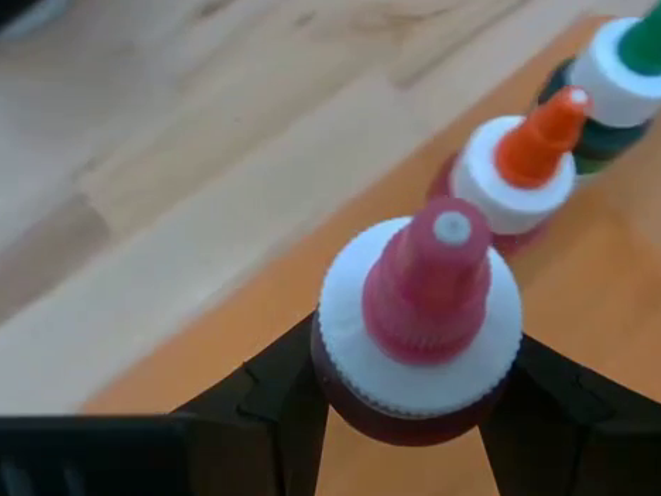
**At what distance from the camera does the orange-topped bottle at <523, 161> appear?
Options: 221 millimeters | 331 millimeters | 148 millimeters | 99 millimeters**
99 millimeters

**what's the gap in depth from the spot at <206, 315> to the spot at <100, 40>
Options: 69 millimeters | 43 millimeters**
43 millimeters

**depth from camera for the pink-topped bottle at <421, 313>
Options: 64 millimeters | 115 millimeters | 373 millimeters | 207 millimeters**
64 millimeters

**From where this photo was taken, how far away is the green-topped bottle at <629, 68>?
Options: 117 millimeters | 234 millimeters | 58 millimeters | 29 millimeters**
117 millimeters

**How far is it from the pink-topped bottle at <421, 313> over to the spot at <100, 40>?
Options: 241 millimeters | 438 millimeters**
241 millimeters

